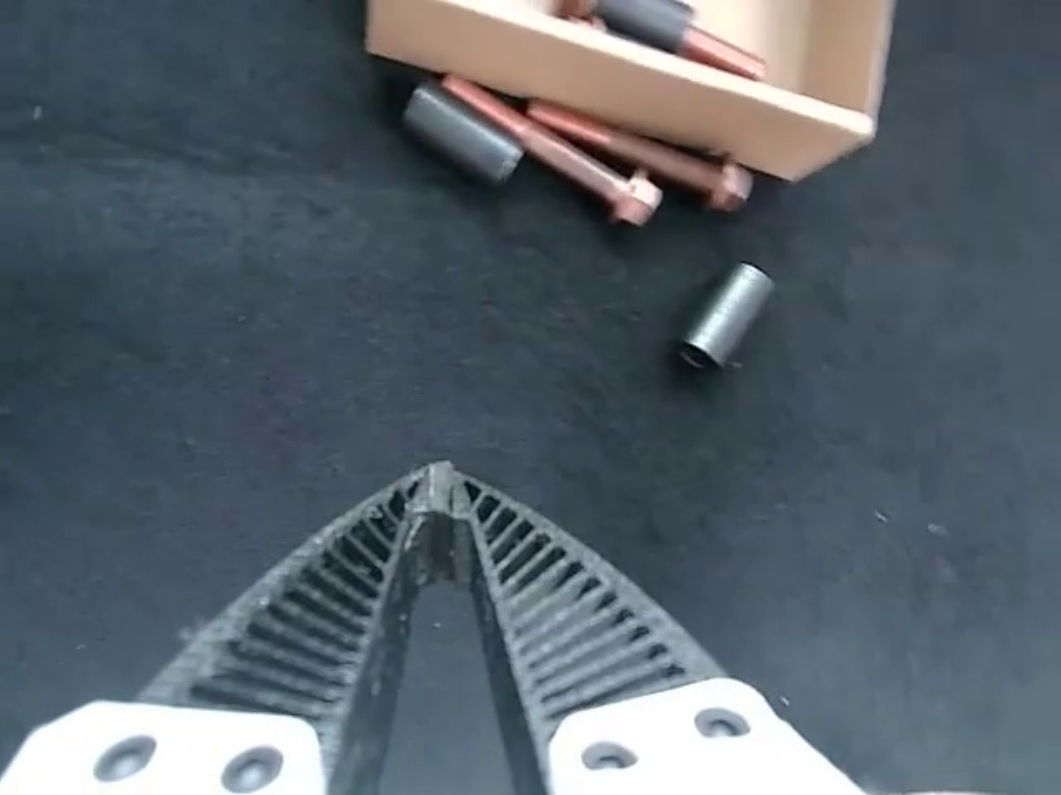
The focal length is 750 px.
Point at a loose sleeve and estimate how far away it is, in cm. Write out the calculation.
Location: (726, 315)
Opposite edges: (705, 304), (747, 330)
Size in the image = √((747 - 705)² + (330 - 304)²) = 49 px
Actual size ≈ 1.6 cm
Depth = focal length · actual size / size in the image = 750 · 1.6 / 49 = 24.5 cm
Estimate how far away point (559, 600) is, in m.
0.096
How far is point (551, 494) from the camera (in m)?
0.227
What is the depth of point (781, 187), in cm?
25.8
